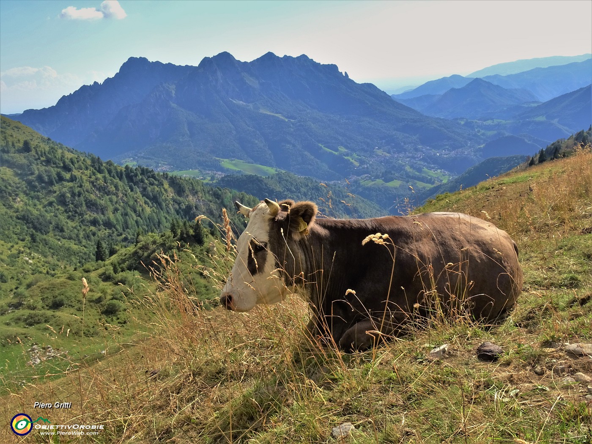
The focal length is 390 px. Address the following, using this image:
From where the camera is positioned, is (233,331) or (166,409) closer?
(166,409)

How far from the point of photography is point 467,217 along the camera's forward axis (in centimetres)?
600

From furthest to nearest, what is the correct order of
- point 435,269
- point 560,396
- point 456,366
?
point 435,269 → point 456,366 → point 560,396

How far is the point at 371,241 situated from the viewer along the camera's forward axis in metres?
5.22

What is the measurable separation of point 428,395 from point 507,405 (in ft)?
1.88

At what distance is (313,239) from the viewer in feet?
16.9

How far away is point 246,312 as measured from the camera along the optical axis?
5.57 meters

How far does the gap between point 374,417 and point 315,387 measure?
0.72 m

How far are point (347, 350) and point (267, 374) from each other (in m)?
0.96

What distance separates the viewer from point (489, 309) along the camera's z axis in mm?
5055

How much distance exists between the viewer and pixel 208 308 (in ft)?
40.4

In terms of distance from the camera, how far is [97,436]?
160 inches

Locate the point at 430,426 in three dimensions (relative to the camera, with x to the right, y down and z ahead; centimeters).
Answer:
(96, 145, 274)

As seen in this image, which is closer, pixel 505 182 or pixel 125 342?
pixel 125 342

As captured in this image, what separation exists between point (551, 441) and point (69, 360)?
4.72 m

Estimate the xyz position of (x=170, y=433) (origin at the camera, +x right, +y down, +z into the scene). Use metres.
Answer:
(-1.27, 2.13, 3.89)

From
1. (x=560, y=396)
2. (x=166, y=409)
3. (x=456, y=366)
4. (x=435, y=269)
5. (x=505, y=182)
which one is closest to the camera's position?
(x=560, y=396)

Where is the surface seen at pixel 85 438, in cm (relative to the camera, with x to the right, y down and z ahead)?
(-220, 226, 404)

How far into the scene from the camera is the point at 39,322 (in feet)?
232

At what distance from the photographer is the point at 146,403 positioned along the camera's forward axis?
4387 mm

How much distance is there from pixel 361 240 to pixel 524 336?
7.09 feet

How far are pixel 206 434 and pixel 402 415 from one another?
191 cm

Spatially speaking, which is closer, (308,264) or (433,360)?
(433,360)
